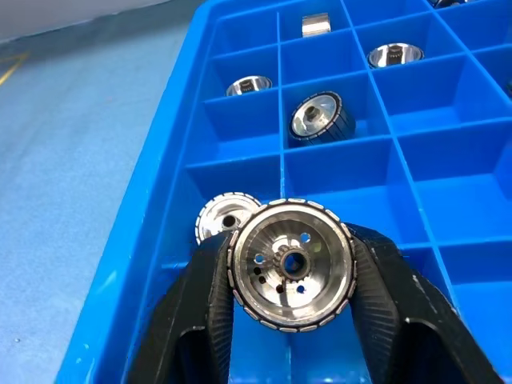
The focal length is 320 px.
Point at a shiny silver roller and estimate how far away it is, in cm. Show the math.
Location: (292, 264)
Edges: (289, 199), (294, 331)
Span in the image = √((294 − 289)² + (331 − 199)²) = 132 px
True span ≈ 3.8 cm
Distance = focal length × true span / span in the image = 320 × 3.8 / 132 = 9.2 cm
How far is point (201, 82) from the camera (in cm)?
19.6
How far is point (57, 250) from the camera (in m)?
0.201
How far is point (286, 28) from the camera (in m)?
0.244
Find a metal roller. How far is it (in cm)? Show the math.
Location: (321, 120)
Edges: (290, 122), (348, 113)
Span in the image = √((348 − 290)² + (122 − 113)²) = 59 px
True span ≈ 3.4 cm
Distance = focal length × true span / span in the image = 320 × 3.4 / 59 = 18.4 cm
